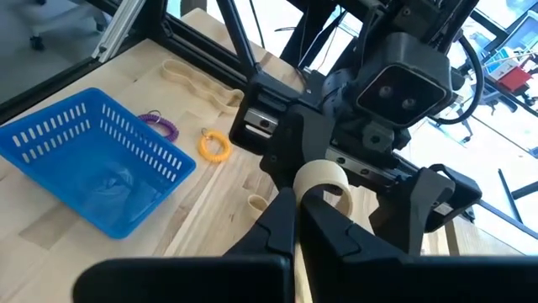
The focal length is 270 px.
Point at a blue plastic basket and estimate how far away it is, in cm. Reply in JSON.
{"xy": [81, 146], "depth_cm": 32.4}
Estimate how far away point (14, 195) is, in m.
0.268
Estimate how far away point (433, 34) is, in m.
0.199
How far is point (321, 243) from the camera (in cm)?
7.1
